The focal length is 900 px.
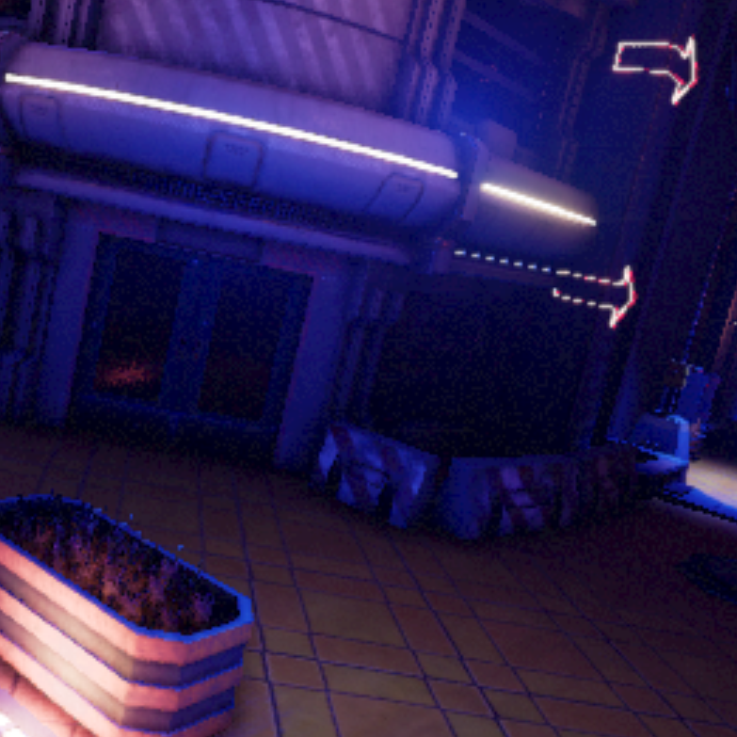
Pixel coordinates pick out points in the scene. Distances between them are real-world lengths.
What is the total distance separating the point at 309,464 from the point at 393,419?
251 cm

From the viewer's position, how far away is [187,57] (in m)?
10.4

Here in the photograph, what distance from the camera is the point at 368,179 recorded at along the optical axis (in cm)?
1043

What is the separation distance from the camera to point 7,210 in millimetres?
11276

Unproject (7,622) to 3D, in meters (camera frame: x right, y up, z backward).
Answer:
(-2.46, -1.72, -5.84)

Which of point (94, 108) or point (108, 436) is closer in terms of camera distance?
point (94, 108)

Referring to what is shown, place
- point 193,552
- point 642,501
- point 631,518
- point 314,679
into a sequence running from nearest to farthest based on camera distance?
point 314,679 → point 193,552 → point 631,518 → point 642,501

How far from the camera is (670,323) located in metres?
20.9

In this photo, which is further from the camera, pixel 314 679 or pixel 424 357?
pixel 424 357

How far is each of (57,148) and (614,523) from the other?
924cm

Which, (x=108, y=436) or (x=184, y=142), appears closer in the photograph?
(x=184, y=142)

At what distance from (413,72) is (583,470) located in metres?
5.92

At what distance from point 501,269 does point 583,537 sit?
408 centimetres

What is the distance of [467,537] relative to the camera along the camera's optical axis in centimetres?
1114

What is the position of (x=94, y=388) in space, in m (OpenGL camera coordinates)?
(-3.67, -0.26, -11.58)

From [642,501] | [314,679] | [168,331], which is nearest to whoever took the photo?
[314,679]

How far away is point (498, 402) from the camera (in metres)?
16.4

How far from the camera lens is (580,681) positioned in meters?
8.13

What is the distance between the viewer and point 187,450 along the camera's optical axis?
39.1ft

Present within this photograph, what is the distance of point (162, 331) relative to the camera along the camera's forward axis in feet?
38.1

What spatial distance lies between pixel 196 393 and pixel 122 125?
3746 mm

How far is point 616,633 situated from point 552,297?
7806mm

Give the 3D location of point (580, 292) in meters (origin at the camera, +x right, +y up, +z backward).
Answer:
(3.45, 1.30, -15.95)
